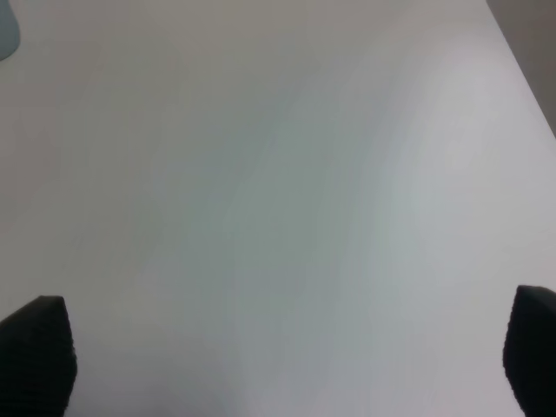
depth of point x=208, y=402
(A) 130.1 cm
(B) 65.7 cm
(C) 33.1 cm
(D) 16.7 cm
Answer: (C) 33.1 cm
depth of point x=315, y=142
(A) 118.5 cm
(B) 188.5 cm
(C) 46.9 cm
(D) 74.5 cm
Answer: (C) 46.9 cm
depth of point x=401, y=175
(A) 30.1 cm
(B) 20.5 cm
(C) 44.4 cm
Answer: (C) 44.4 cm
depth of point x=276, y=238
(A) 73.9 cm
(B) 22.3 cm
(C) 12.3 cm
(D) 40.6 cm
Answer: (D) 40.6 cm
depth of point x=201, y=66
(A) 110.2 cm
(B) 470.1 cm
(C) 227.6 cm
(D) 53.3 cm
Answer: (D) 53.3 cm
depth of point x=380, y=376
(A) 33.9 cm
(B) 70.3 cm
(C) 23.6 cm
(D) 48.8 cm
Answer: (A) 33.9 cm
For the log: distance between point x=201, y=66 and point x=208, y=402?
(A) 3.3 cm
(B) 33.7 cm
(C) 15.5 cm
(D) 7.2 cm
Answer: (B) 33.7 cm
